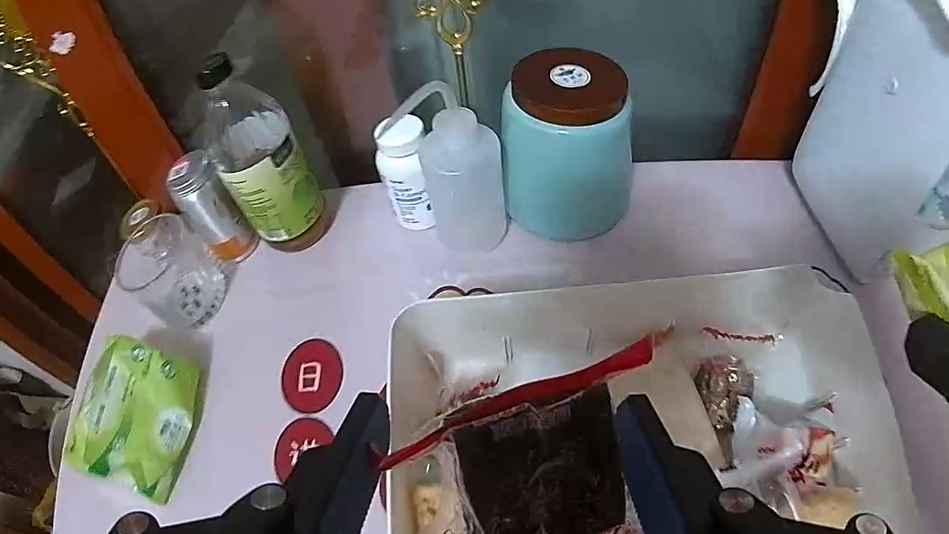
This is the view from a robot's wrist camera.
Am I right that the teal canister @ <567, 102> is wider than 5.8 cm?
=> Yes
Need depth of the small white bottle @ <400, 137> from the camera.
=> 35.6 cm
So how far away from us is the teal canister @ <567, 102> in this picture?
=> 31.7 cm
